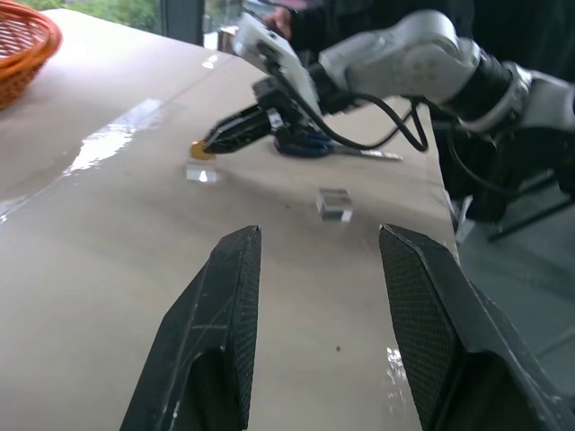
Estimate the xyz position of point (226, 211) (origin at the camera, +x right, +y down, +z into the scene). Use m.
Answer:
(-0.055, -0.004, 0.322)

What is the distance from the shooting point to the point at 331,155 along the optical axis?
0.439 metres

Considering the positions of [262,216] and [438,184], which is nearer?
[262,216]

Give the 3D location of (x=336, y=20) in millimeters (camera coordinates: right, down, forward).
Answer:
(120, -481, 861)

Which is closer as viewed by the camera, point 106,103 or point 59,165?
point 59,165

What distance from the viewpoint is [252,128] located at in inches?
13.24

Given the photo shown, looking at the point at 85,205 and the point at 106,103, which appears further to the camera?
the point at 106,103

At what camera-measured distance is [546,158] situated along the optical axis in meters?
0.318

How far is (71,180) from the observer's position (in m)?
0.315

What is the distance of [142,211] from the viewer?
0.301 m

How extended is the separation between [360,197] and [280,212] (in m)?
0.096

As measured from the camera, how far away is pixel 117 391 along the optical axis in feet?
0.621

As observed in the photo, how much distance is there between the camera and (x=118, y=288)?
0.237m

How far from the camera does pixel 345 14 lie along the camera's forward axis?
836 mm

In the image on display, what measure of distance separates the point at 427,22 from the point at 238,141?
19.0 centimetres

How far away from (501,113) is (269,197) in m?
0.221

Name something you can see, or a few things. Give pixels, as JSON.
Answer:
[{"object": "small clear holder", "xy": [202, 171]}]

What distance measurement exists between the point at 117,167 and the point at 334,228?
0.217 metres
